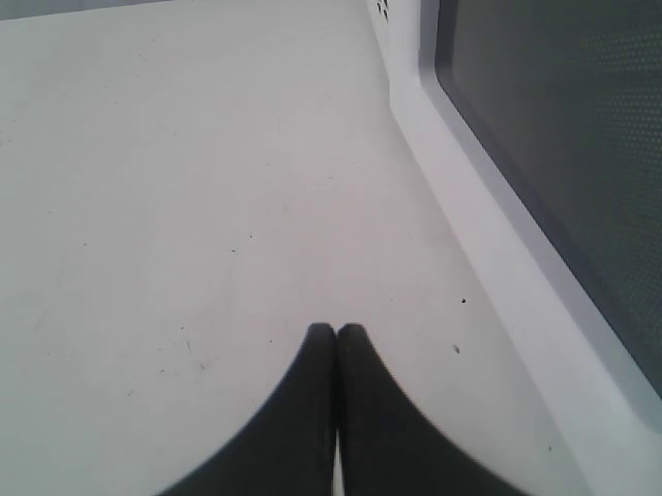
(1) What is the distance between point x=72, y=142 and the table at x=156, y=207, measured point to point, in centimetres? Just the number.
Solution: 12.5
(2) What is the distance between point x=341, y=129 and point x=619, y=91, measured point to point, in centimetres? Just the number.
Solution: 26.5
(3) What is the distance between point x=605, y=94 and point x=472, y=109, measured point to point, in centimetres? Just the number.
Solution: 10.2
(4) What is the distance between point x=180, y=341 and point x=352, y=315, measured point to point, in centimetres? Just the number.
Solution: 9.5
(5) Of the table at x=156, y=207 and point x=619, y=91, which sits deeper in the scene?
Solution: table at x=156, y=207
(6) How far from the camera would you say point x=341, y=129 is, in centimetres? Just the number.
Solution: 42.1
